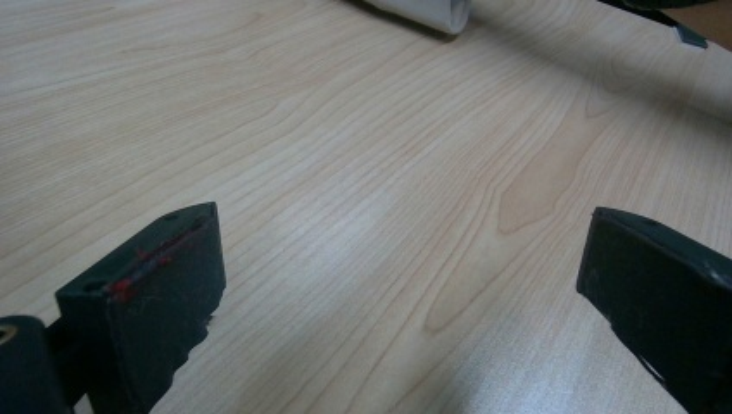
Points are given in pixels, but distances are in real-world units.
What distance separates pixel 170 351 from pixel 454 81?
0.735 ft

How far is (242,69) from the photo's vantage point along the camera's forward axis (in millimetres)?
219

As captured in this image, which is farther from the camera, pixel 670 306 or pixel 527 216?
pixel 527 216

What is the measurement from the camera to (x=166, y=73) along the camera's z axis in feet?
0.679

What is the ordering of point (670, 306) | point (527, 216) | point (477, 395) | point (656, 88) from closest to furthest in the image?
point (670, 306), point (477, 395), point (527, 216), point (656, 88)

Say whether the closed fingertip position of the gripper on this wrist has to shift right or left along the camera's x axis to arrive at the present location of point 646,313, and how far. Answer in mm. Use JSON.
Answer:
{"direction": "right", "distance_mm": 44}

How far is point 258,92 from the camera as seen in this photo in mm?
206

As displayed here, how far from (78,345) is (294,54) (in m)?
0.219

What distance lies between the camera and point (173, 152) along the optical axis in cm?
16.7

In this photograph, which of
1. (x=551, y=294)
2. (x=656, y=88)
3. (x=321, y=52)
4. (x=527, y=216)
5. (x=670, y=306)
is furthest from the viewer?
(x=656, y=88)

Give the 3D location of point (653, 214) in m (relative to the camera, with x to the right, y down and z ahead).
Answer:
(0.140, 0.004, 0.181)

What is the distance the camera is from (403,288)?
0.136 m

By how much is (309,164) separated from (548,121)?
0.148 meters

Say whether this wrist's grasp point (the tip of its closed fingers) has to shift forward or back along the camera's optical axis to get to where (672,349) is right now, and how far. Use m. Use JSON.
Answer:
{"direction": "back", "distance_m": 0.048}

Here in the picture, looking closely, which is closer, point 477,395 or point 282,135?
point 477,395

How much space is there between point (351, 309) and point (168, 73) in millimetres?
171

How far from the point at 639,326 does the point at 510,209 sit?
0.102 metres

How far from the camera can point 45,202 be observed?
0.141 m

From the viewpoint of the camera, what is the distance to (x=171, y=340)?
0.221ft

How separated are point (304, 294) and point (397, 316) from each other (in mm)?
33

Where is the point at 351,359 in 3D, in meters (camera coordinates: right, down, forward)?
(-0.005, 0.048, 0.117)

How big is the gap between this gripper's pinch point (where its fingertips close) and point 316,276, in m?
0.039

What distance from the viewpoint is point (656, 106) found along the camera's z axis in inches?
10.00

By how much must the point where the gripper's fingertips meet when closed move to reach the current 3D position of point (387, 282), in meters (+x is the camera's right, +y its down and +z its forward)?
(-0.002, 0.020, 0.024)

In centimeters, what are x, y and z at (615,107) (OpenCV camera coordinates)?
(16.5, -6.6, 24.6)

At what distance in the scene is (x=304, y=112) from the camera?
0.199 meters

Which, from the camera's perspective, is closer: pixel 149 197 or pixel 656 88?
pixel 149 197
